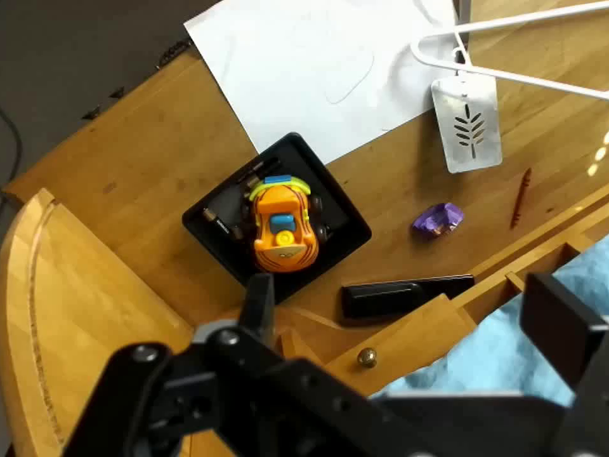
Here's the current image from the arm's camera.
Prompt: Compute the depth of the round knob at column 367, row 357 in camera coordinates. I need it in cm. Digits only.
Response: 48.0

Prompt: Between the drawer at column 412, row 342 and the black tray at column 347, row 223, which is nearer the lens?
Response: drawer

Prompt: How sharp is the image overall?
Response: Slightly soft and grainy

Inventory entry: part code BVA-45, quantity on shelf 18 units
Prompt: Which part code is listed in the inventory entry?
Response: BVA-45

Prompt: Give the depth of the thin reddish stick at column 519, row 197 relative to the camera. I need it in cm. Digits only.
Response: 65.1

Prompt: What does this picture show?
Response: A gripper hovers over a wooden desk holding an orange toy car in a black tray, a sheet of white paper, a white hanger, a metal tag with a leaf cutout and a purple wrapper, beside an open drawer with light blue cloth in it.

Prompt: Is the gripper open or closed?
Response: Open

